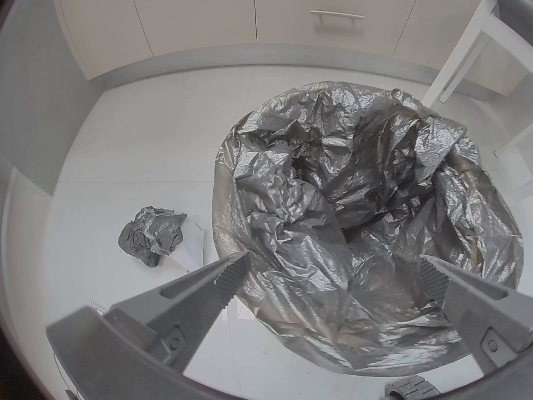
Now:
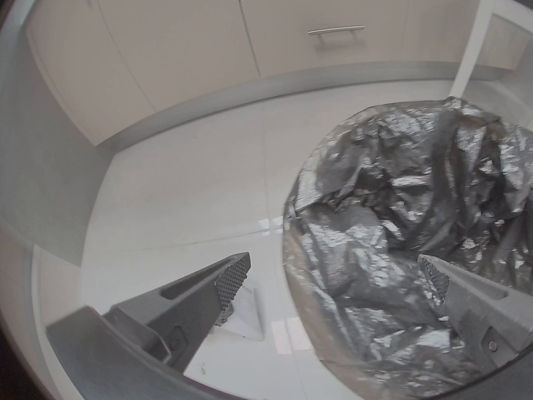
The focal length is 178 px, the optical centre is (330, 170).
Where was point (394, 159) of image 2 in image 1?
[328, 122]
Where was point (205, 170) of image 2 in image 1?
[186, 117]
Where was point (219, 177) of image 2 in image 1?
[198, 126]
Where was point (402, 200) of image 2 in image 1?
[328, 157]
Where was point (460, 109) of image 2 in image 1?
[401, 100]
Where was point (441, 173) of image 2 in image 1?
[370, 147]
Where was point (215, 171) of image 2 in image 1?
[195, 120]
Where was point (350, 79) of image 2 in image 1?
[342, 63]
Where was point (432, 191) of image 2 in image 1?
[351, 154]
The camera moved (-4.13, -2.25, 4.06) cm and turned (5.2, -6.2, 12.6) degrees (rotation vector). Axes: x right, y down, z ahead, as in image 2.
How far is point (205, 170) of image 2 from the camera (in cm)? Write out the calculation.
Same point in image 1: (186, 117)
Lens distortion: too large to triangulate
Depth by eye ≈ 42.9 cm
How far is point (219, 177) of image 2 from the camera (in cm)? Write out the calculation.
Same point in image 1: (198, 126)
Lens distortion: too large to triangulate
Depth by eye ≈ 41.4 cm
